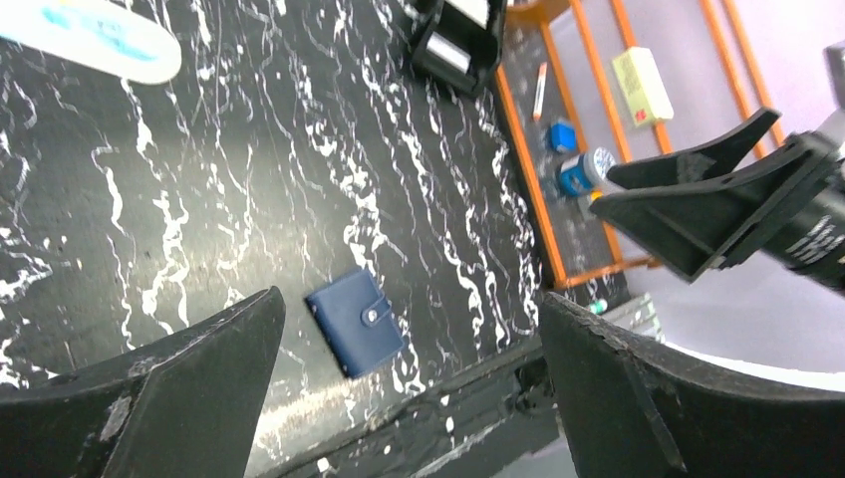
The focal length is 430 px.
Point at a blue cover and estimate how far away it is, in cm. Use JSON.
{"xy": [350, 306], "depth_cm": 47.6}
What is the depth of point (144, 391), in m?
0.073
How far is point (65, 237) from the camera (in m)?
0.366
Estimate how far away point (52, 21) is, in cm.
39.5
